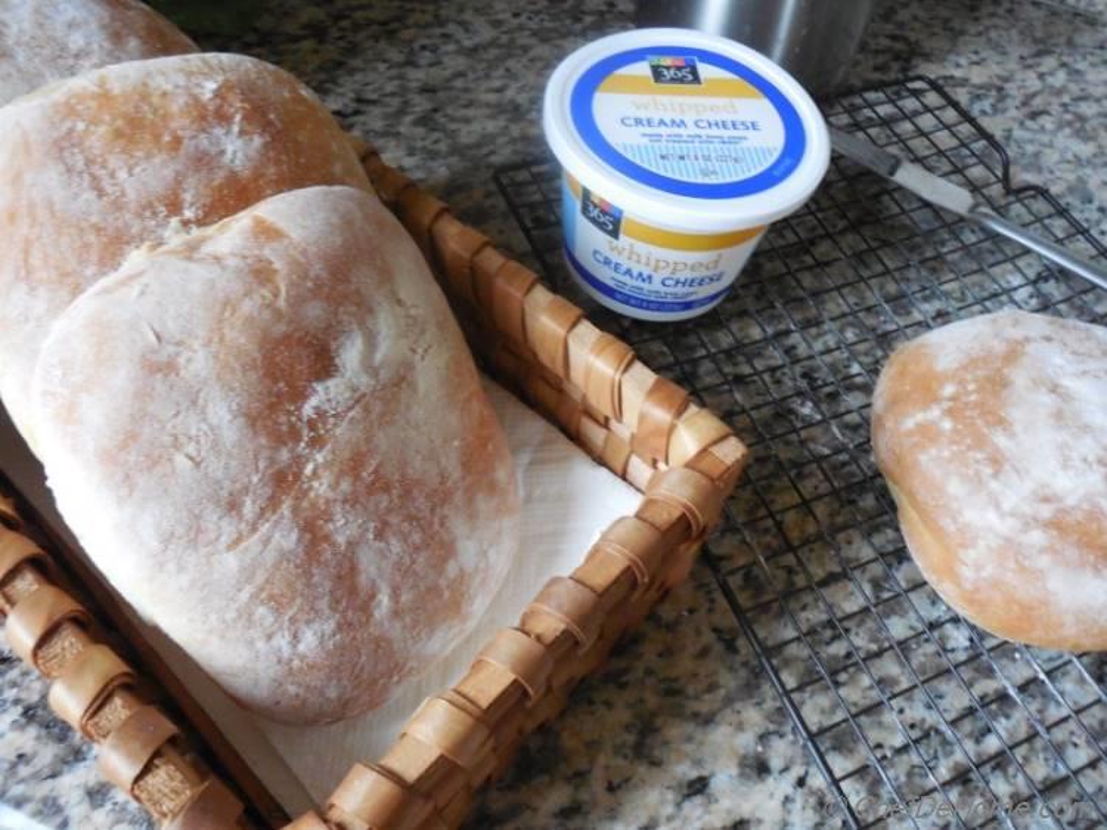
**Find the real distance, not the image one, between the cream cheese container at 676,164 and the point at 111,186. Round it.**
8 inches

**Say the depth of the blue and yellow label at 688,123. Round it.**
21 inches

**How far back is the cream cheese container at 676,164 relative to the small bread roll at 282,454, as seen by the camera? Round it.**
4 inches

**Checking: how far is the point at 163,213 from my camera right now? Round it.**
18 inches

